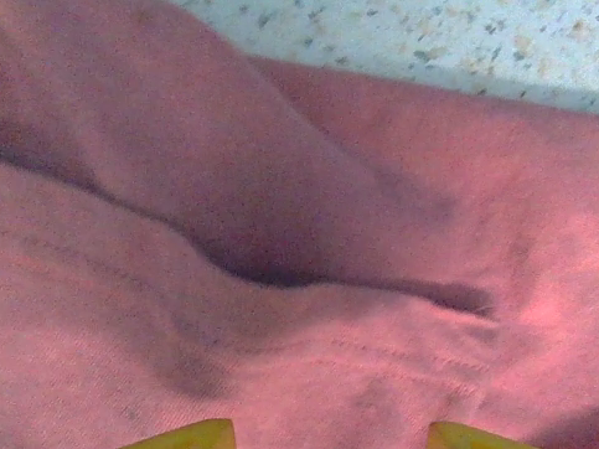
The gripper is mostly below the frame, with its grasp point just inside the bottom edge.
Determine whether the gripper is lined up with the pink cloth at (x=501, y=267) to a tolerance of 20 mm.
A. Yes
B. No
B

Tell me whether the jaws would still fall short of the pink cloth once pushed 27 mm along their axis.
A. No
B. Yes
B

